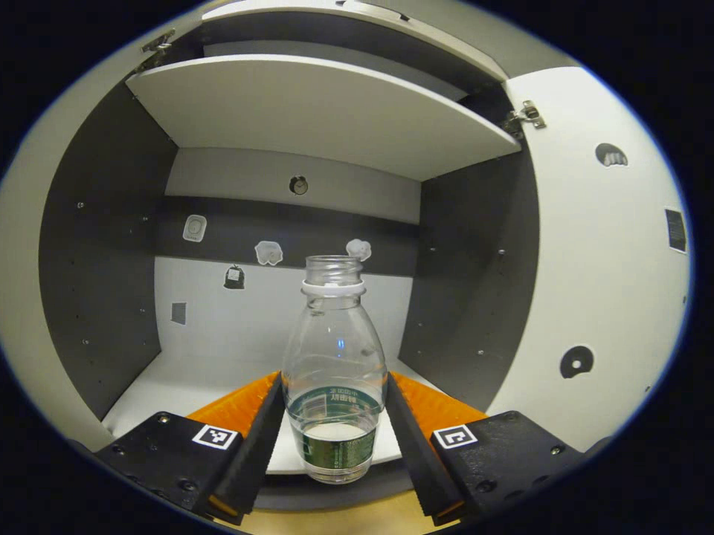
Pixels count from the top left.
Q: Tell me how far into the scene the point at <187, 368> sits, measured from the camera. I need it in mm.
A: 282 millimetres
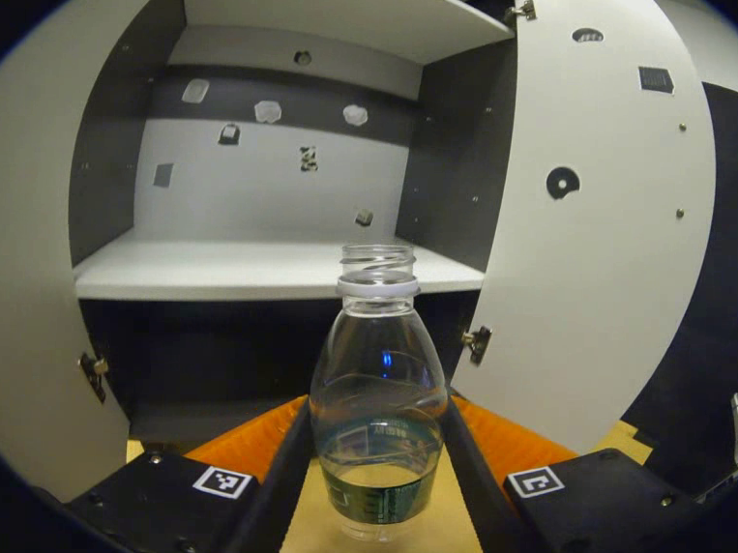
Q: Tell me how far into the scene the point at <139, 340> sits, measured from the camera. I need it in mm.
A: 374 millimetres
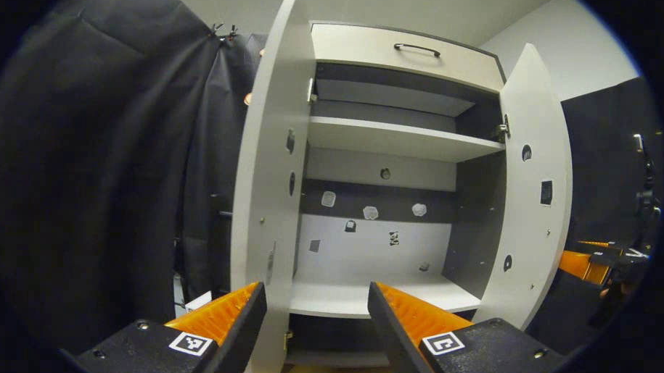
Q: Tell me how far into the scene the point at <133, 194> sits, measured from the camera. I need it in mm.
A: 441 millimetres
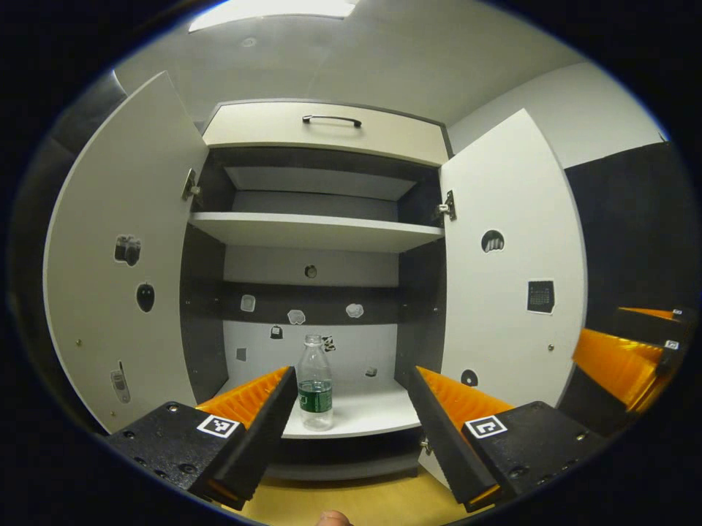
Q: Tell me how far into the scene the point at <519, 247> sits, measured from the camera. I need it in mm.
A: 229 millimetres
